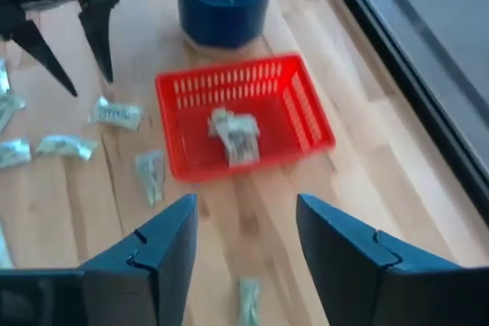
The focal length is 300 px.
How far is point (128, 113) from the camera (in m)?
0.336
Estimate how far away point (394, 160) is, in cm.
33.4
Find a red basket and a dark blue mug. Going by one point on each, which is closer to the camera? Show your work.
Red basket: at (261, 87), depth ≈ 34.1 cm
Dark blue mug: at (222, 17), depth ≈ 31.0 cm
Comparison: 31.0 < 34.1
Answer: dark blue mug
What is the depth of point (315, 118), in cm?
29.7
